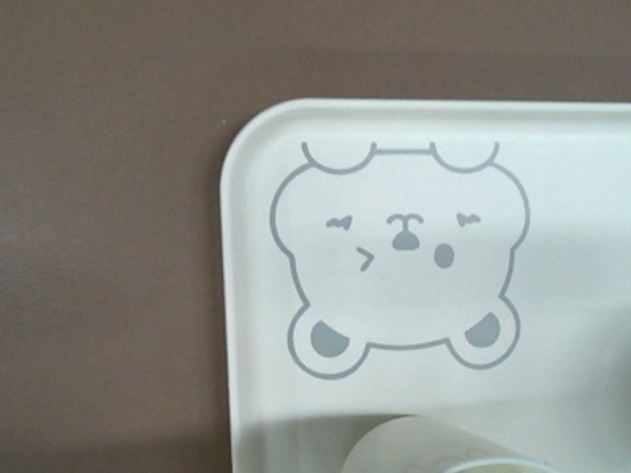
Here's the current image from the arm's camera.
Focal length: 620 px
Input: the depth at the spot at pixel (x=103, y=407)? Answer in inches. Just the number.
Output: 8.9
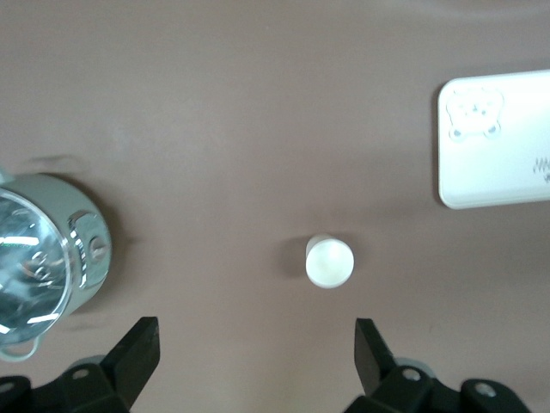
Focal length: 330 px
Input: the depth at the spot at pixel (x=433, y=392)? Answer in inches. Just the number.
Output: 4.0
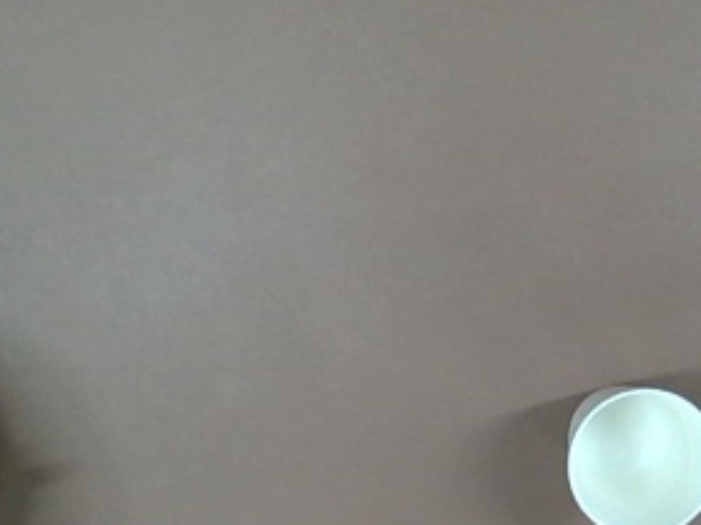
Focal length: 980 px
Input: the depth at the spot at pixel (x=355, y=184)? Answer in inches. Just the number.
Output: 22.5
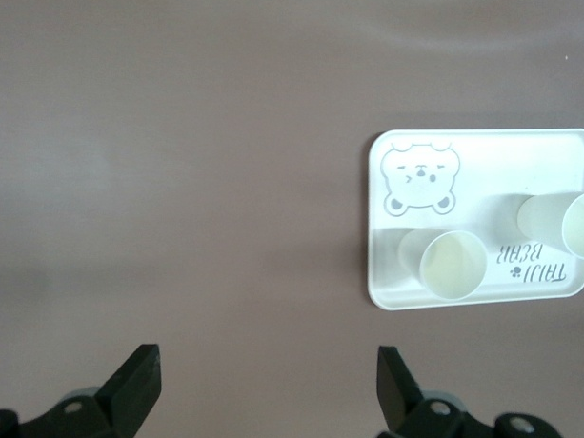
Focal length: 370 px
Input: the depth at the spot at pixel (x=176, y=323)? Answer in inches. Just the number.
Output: 17.3
